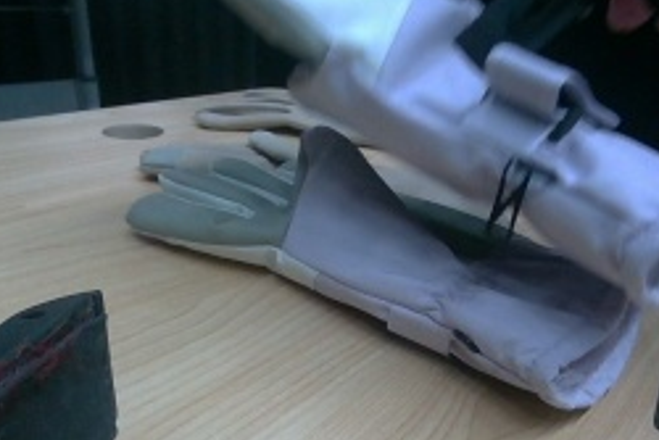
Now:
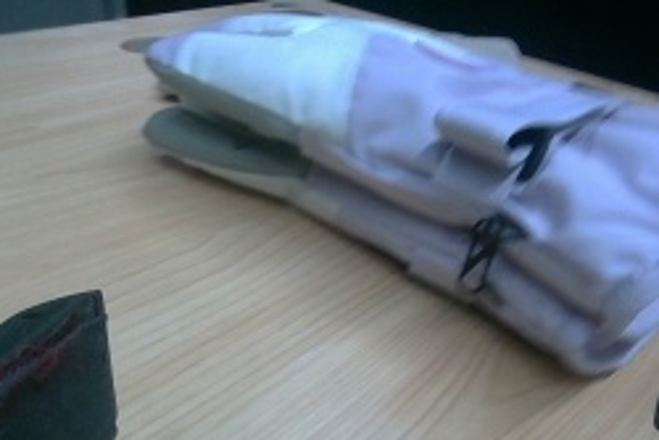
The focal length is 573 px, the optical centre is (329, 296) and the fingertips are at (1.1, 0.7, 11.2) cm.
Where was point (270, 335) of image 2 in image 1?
[258, 393]
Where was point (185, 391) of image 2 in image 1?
out of view
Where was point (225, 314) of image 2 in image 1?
[213, 375]
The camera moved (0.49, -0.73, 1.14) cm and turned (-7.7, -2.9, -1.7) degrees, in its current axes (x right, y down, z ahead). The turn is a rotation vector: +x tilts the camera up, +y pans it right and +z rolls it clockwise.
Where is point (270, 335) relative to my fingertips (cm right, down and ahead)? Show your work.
In image 1: (258, 393)
Lens distortion: small
Without the rotation = (258, 393) rotated by (7.7, 2.9, 1.7) degrees = (286, 313)
Shift in y = 313 - 335 = -22 px
Pixels from centre = 313 - 296 = 17 px
Depth = (focal length * move down - pixels from centre * move ahead) / shift = (573 * (-0.73) - 17 * 1.14) / (-22) = (-418.29 - 19.38) / (-22) = -437.67 / (-22) = 19.9 cm
Right of the camera = (x - centre x) * depth / focal length = (270 - 329) * 19.9 / 573 = -2.0 cm
Down from the camera = (y - centre y) * depth / focal length = (335 - 296) * 19.9 / 573 = 1.4 cm
Offset = (right, down, depth) - fingertips = (-2.0, 1.4, 19.9) - (1.1, 0.7, 11.2) = (-3.1, 0.7, 8.7) cm
Between the fingers? no
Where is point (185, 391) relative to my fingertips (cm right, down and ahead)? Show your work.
In image 1: out of view, so can't triangulate
Depth ≈ 17.1 cm
Right of the camera = (x - centre x) * depth / focal length = (185 - 329) * 17.1 / 573 = -4.3 cm
Down from the camera = (y - centre y) * depth / focal length = (391 - 296) * 17.1 / 573 = 2.8 cm
Offset = (right, down, depth) - fingertips = (-4.3, 2.8, 17.1) - (1.1, 0.7, 11.2) = (-5.4, 2.1, 5.9) cm
Between the fingers? no
